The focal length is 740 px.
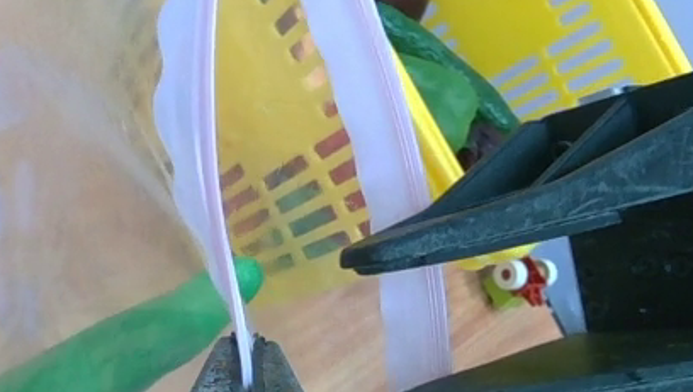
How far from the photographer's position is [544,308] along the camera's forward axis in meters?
0.762

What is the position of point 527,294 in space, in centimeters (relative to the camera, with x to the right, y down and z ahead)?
(16.0, 9.0, 67.9)

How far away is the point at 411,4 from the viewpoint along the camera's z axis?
58.1 centimetres

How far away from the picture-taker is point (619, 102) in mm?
175

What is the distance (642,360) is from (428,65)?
0.395 m

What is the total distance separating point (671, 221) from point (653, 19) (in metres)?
0.411

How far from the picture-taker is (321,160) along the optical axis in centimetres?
38.5

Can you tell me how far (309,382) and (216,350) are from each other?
411 millimetres

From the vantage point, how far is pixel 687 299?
6.79 inches

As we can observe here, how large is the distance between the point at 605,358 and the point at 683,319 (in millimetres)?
34

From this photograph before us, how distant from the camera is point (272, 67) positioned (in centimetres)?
38.2

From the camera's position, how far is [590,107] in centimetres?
18.1

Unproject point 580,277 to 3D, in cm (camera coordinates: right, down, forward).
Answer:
(5.7, 2.1, 18.9)

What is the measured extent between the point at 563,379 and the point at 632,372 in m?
0.012

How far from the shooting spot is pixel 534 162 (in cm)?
18.2

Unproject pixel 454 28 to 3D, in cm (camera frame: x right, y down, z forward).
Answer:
(8.4, -13.4, 62.1)

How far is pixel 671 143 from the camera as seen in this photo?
135 mm

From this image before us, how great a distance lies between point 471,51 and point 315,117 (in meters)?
0.279
